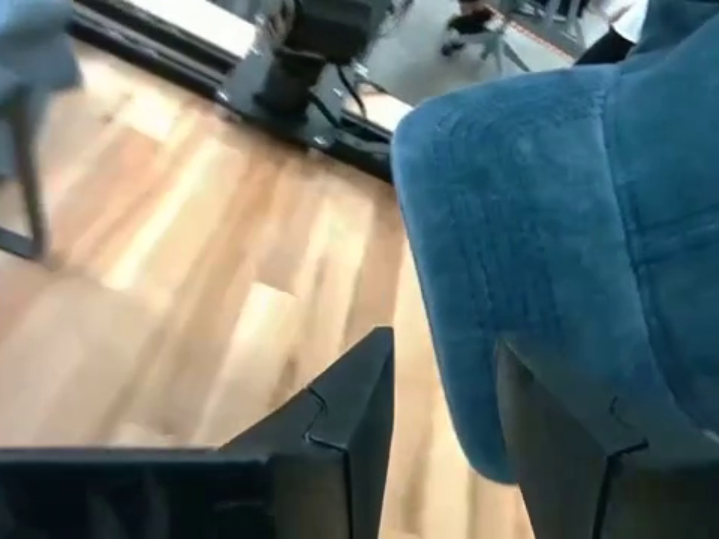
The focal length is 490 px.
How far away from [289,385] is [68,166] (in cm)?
26.5

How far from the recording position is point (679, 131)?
15.4 centimetres

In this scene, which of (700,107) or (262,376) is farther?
(262,376)

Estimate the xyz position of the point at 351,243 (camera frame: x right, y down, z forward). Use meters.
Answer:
(-0.007, -0.027, 0.511)

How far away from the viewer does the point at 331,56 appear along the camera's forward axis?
19.07 inches

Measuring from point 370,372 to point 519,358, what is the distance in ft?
0.087

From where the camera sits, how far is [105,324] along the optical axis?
36.5 centimetres

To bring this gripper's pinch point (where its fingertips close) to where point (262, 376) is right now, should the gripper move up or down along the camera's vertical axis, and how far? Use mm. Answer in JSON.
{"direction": "down", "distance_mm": 64}

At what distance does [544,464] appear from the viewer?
0.073 meters

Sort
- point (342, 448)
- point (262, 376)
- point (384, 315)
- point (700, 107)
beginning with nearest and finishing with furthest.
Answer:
point (342, 448) → point (700, 107) → point (262, 376) → point (384, 315)

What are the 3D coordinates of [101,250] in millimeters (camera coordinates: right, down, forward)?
(-202, -15, 397)

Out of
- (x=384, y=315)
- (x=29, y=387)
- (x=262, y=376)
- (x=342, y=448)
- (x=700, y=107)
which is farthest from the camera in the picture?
(x=384, y=315)

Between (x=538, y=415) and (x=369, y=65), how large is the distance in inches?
102.12

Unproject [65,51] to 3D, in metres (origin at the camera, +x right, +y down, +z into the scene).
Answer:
(-0.269, -0.200, 0.466)

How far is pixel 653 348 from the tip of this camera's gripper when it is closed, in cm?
9.6

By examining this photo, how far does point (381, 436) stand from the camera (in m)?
0.093

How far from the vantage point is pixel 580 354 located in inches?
6.20

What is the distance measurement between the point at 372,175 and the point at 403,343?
0.744ft

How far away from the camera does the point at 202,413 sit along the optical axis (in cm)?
35.4

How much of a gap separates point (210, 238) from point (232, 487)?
42.9 centimetres

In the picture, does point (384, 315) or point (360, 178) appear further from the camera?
point (360, 178)

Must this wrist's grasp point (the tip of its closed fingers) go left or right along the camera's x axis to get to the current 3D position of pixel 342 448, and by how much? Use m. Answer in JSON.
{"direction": "left", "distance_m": 0.021}

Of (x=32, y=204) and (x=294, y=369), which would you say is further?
(x=294, y=369)

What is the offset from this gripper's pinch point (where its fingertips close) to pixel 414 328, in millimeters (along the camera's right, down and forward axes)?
(35, 38, 369)

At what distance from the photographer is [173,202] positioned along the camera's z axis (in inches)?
17.74

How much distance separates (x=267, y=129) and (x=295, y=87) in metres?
0.054

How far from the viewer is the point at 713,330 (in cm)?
15.4
